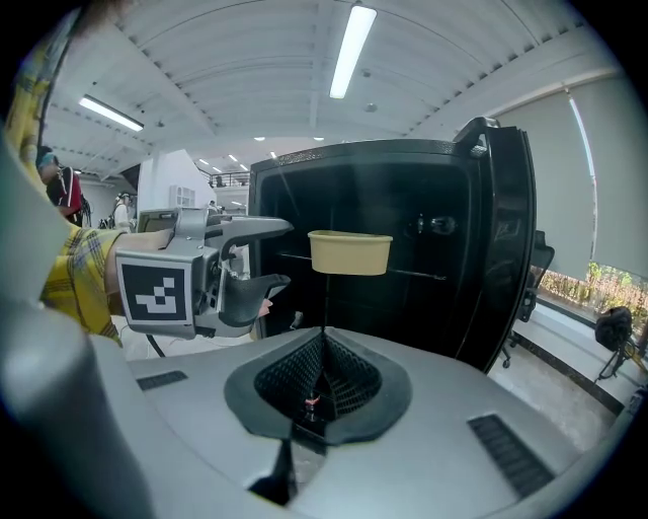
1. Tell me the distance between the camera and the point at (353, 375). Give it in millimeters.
72mm
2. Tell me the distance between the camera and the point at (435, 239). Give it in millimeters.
177mm
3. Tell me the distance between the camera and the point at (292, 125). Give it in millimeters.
2188mm
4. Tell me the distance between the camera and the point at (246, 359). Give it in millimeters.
57mm
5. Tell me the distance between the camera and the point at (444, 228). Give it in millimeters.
166mm
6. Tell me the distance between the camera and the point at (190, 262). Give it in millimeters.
84mm
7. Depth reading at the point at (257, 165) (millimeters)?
235mm
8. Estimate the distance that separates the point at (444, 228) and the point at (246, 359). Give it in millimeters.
233mm
